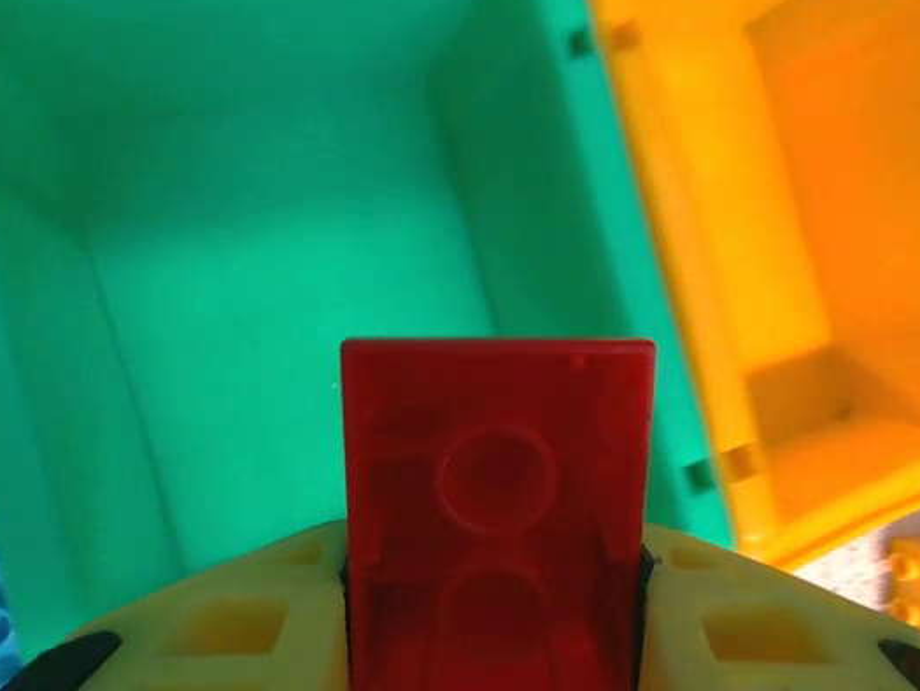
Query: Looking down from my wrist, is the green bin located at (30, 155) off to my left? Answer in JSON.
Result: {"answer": true}
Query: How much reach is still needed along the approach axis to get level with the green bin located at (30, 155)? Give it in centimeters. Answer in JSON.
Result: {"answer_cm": 6.4}
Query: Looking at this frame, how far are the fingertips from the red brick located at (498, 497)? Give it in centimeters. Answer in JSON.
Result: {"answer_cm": 2.8}
